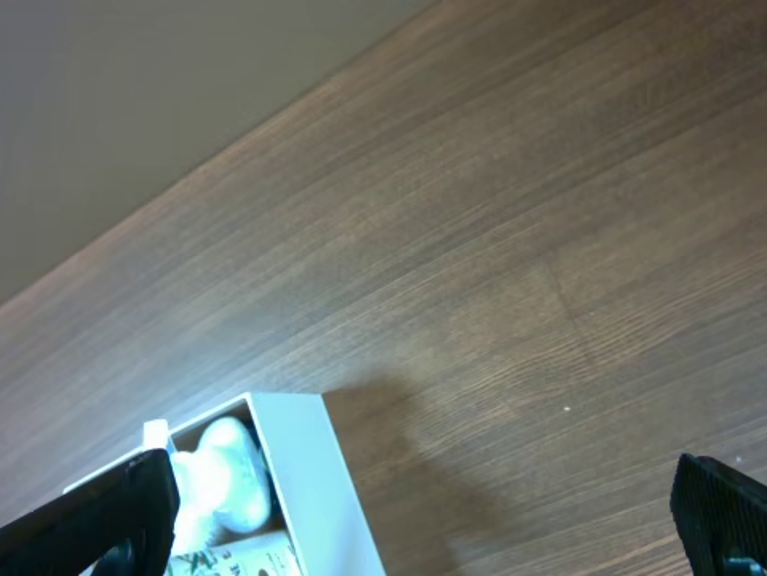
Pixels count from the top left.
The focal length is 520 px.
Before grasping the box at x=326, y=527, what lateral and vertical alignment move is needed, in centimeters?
8.1 left, 24.0 down
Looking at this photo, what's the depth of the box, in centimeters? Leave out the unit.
37.0
